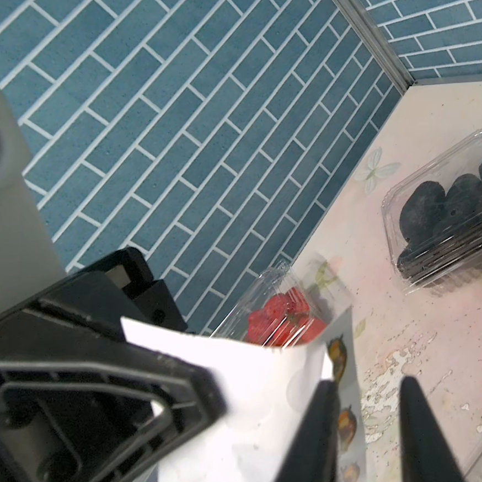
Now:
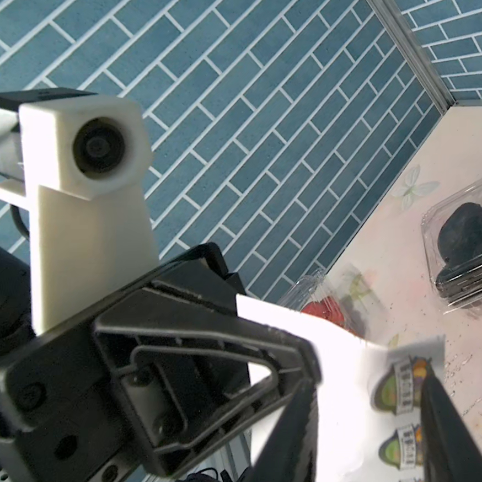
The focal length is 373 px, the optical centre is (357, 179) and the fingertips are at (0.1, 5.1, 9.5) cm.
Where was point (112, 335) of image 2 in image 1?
out of view
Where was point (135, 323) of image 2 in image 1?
[1, 357]
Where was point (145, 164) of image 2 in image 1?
[20, 162]
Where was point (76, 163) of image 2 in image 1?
out of view
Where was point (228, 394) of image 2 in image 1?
[137, 424]
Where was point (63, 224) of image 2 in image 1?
out of view
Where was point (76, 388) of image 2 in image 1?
out of view
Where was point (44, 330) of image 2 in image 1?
out of view
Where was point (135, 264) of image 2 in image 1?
[28, 280]
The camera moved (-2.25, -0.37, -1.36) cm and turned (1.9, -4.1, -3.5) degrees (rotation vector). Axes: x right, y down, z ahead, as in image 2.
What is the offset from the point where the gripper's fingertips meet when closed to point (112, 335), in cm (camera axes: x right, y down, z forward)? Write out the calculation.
In image 1: out of view, so can't triangulate
Depth by eye: about 13.3 cm
Right of the camera: about -8.8 cm
Down from the camera: about 5.2 cm
From the fingertips = (right, down, depth) - fingertips = (-8.8, 5.2, 13.3) - (0.1, 5.1, 9.5) = (-8.9, 0.1, 3.8) cm
Between the fingers? no
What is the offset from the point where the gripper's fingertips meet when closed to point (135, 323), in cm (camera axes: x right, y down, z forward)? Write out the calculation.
In image 1: (1, 357)
Lens distortion: small
With the camera's turn undone = (1, 357) rotated by (-1.9, 4.1, 3.5) degrees = (34, 340)
Parallax in x = 34 - 135 = -101 px
Pixels from centre = 34 - 357 = -323 px
Depth = (focal length * move right - pixels from centre * move ahead) / parallax = (373 * (-2.25) - (-323) * (-1.36)) / (-101) = (-839.25 - 439.28) / (-101) = -1278.53 / (-101) = 12.7 cm
Right of the camera: about -7.6 cm
Down from the camera: about 4.6 cm
From the fingertips = (right, down, depth) - fingertips = (-7.6, 4.6, 12.7) - (0.1, 5.1, 9.5) = (-7.7, -0.5, 3.2) cm
Between the fingers? no
